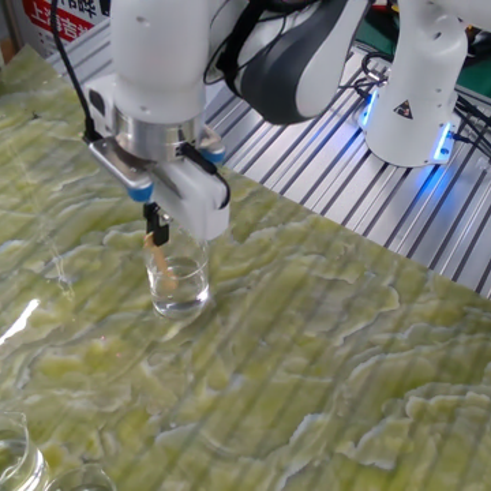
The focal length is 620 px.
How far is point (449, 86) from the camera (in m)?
1.01
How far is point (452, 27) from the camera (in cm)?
96.1
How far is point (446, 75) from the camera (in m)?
0.98
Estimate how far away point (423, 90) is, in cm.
100.4
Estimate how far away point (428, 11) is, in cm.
93.4
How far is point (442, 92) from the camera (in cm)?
101.1
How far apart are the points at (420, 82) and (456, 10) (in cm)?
13.9
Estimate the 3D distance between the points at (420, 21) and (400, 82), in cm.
11.1
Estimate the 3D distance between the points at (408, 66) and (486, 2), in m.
0.18
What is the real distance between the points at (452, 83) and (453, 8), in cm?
15.1
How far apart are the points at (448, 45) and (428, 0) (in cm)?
7.6
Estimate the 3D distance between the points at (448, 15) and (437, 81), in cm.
10.0
